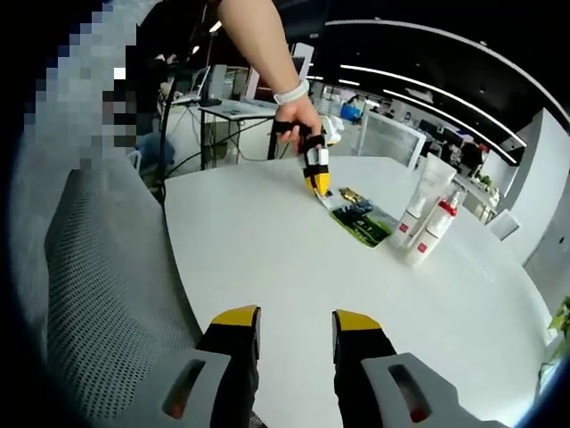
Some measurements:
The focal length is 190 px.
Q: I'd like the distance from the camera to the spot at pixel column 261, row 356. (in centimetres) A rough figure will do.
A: 15 cm
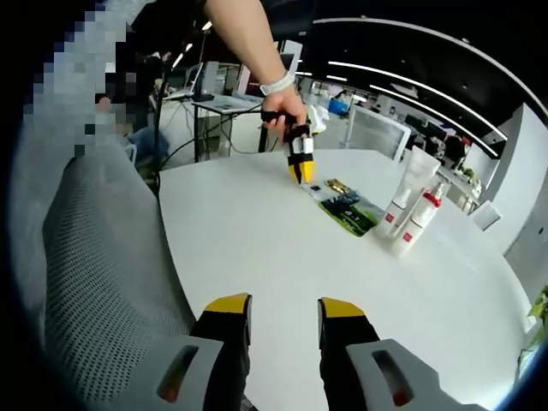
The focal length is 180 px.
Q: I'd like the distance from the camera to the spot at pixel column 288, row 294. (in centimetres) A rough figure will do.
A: 20 cm
